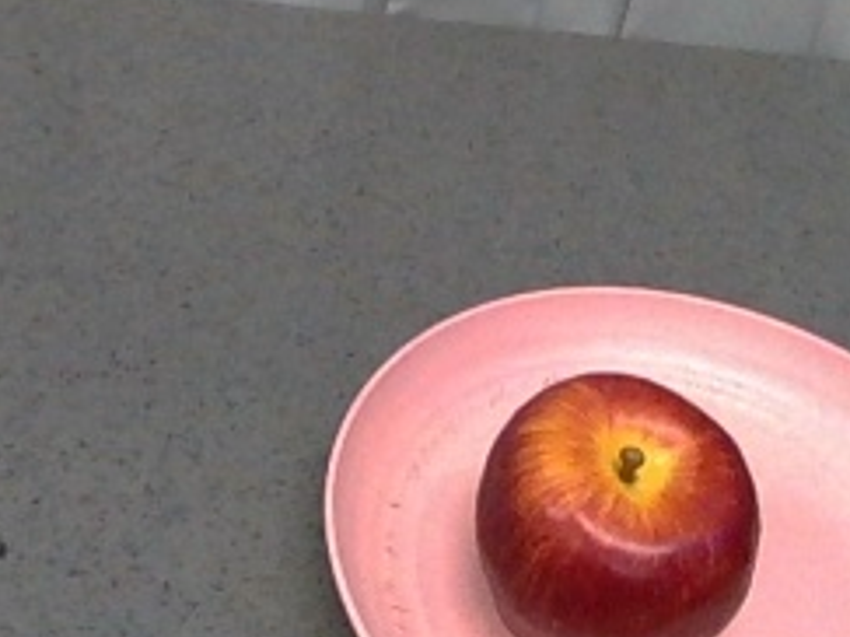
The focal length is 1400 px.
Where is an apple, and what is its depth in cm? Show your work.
Location: (617, 512)
Edges: (488, 463), (747, 593)
Size in the image = sqrt((747 - 488)**2 + (593 - 463)**2) = 290 px
True size ~ 7.7 cm
Depth = focal length * true size / size in the image = 1400 * 7.7 / 290 = 37.2 cm
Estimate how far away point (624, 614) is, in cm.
37.1
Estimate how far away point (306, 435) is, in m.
0.490
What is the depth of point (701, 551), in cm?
37.3
